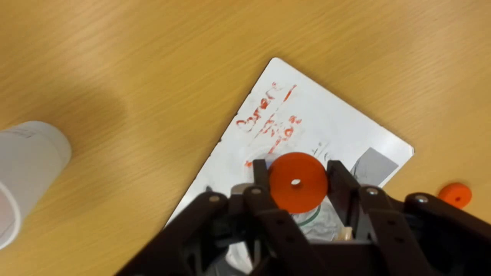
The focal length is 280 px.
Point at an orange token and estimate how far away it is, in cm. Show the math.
Location: (297, 171)
Opposite edges: (296, 152), (301, 213)
Apparent span = √((301 − 296)² + (213 − 152)²) = 61 px
Real span ≈ 3.6 cm
Depth = focal length × real span / apparent span = 280 × 3.6 / 61 = 16.5 cm
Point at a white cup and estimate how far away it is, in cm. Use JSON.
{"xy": [35, 145], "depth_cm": 25.0}
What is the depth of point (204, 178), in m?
0.318
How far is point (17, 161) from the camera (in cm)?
22.1
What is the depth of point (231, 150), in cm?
30.6
